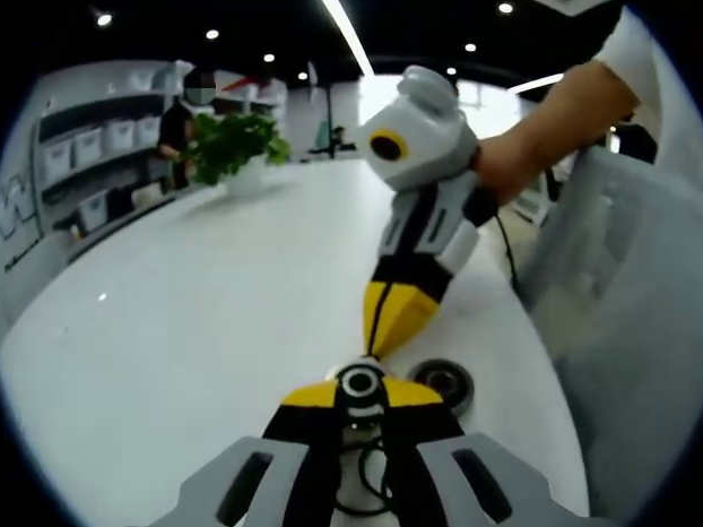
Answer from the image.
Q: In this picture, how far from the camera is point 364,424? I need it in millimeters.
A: approximately 103 mm
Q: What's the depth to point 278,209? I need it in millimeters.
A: approximately 524 mm
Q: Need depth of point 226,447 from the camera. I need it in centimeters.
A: approximately 9.7 cm
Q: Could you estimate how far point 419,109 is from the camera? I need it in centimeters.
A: approximately 12.6 cm
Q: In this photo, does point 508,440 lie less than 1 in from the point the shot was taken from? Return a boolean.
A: false
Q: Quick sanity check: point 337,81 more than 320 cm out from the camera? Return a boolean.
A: true
